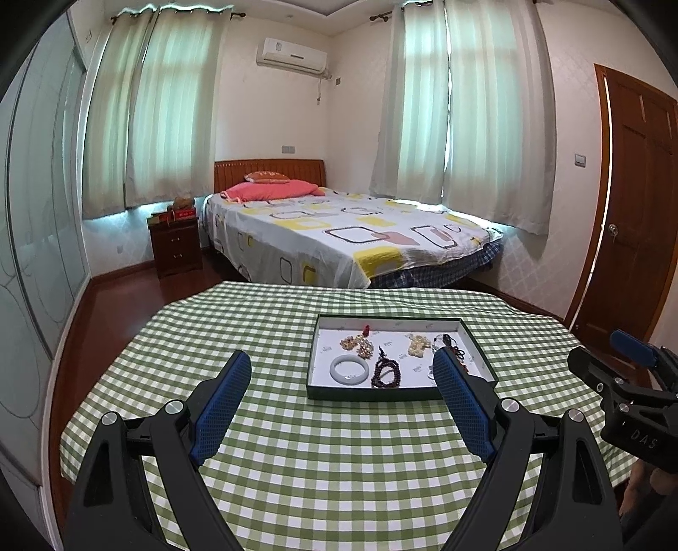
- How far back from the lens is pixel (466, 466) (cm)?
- Looks like 26.3cm.
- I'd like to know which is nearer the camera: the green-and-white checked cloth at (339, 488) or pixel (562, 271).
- Looks like the green-and-white checked cloth at (339, 488).
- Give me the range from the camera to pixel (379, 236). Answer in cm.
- About 106.0cm from the camera.
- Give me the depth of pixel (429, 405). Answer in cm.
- It's roughly 37.6cm from the lens.
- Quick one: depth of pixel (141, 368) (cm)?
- Depth: 38.2cm.
